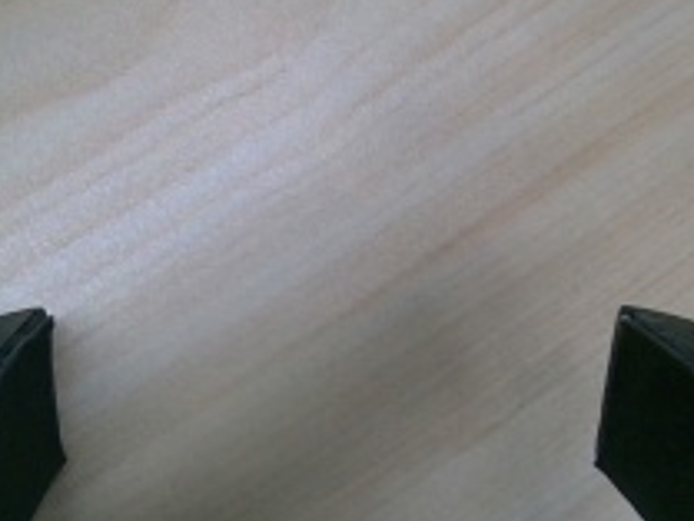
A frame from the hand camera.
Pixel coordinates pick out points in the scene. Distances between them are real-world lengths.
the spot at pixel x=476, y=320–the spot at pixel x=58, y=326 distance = 7 cm
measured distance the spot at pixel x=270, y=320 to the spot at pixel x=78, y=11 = 6 cm
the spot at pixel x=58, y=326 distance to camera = 10 cm
